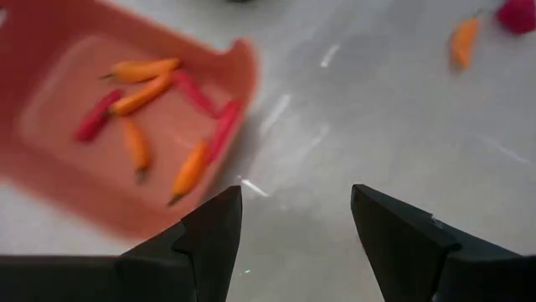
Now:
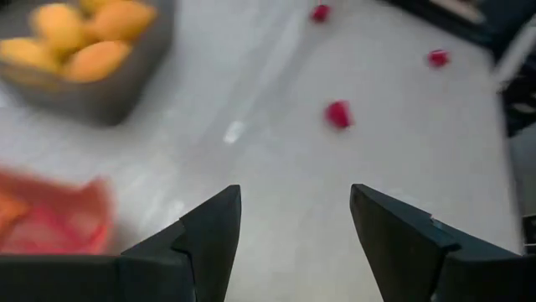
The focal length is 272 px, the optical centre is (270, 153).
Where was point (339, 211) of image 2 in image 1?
[490, 140]
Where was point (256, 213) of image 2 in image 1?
[387, 121]
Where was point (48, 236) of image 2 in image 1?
[185, 103]
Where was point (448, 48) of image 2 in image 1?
out of view
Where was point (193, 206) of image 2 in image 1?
[319, 100]
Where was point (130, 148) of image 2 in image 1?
[260, 29]
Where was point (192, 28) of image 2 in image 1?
out of view
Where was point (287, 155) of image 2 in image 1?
[435, 62]
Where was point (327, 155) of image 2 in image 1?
[489, 69]
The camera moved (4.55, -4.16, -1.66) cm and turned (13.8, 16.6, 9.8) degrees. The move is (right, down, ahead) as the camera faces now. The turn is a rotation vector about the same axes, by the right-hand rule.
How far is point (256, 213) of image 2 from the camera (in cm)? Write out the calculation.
Match in image 1: (387, 121)
Lens distortion: small
With the camera's turn undone = (387, 121) rotated by (-13.8, -16.6, -9.8) degrees = (300, 175)
Shift in x = 300 - 256 = 44 px
Pixels from centre = 300 - 270 = 30 px
Depth = (focal length * move right - pixels from centre * move ahead) / shift = (272 * 4.55 - 30 * (-1.66)) / 44 = (1237.6 - (-49.8)) / 44 = 1287.4 / 44 = 29.3 cm
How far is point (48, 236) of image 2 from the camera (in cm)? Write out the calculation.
Match in image 1: (185, 103)
Lens distortion: small
With the camera's turn undone = (185, 103) rotated by (-13.8, -16.6, -9.8) degrees = (85, 191)
Shift in y = 191 - 236 = -45 px
Pixels from centre = 191 - 153 = 38 px
Depth = (focal length * move down - pixels from centre * move ahead) / shift = (272 * (-4.16) - 38 * (-1.66)) / (-45) = (-1131.52 - (-63.08)) / (-45) = -1068.44 / (-45) = 23.7 cm
